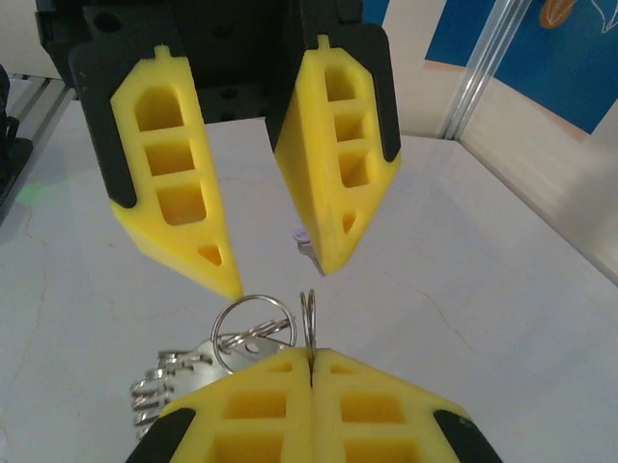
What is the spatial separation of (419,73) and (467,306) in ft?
1.721

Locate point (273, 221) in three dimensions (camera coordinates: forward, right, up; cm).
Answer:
(44.3, -3.9, 1.2)

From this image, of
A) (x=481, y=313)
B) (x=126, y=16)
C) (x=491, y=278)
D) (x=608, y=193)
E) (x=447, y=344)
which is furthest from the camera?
(x=608, y=193)

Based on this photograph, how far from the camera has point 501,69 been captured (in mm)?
726

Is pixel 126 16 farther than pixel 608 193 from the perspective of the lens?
No

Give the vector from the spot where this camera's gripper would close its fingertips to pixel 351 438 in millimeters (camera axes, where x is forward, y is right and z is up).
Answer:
(-36, 6, 2)

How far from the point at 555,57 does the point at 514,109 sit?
0.332ft

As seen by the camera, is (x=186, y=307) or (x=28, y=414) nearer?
(x=28, y=414)

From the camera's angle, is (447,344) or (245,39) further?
(447,344)

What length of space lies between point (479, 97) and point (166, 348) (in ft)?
2.511

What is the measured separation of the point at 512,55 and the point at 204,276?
80.6cm

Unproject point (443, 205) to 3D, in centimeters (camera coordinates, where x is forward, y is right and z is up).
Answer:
(56.0, 20.2, 3.8)

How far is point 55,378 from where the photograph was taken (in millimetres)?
255

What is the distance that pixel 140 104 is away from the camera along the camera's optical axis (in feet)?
0.304

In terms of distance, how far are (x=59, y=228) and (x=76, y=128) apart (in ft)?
0.687

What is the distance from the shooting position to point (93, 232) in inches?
14.36

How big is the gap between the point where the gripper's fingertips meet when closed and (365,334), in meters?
0.262

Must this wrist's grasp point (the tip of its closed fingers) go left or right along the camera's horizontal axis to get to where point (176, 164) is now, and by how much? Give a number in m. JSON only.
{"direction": "left", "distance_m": 0.036}

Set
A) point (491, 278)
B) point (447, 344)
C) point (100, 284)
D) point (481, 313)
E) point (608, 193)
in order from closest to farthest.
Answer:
point (100, 284)
point (447, 344)
point (481, 313)
point (491, 278)
point (608, 193)

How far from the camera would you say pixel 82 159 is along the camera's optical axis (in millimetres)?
453

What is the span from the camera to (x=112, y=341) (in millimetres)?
284

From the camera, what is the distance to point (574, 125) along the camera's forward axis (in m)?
0.589

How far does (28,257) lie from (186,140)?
31.7cm

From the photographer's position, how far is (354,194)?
0.111 metres

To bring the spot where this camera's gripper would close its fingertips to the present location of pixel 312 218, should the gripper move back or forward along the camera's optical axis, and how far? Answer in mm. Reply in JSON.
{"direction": "forward", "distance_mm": 28}

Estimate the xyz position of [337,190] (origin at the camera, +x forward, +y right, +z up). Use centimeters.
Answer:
(10.9, 0.9, 1.2)

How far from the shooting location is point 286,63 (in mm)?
121
